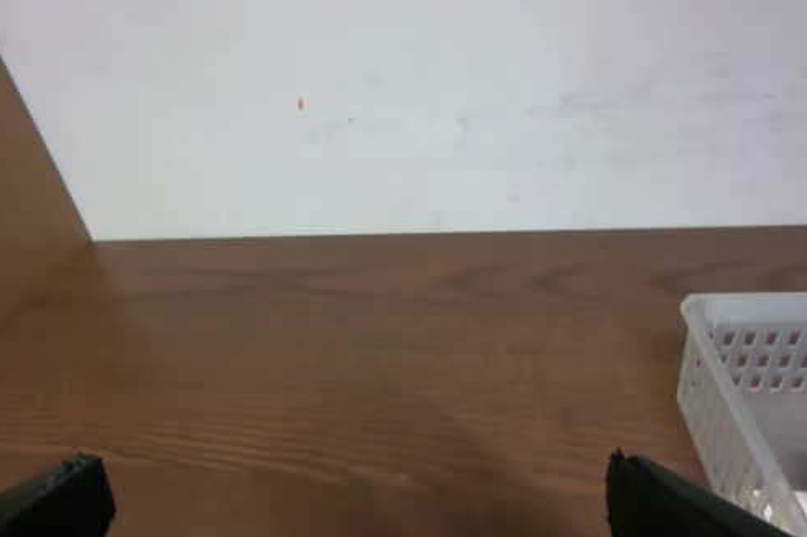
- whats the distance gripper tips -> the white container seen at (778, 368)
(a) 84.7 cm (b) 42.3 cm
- (b)
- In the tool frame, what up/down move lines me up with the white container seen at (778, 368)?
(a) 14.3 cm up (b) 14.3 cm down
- (b)
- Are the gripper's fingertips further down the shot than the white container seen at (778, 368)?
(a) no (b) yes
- (b)
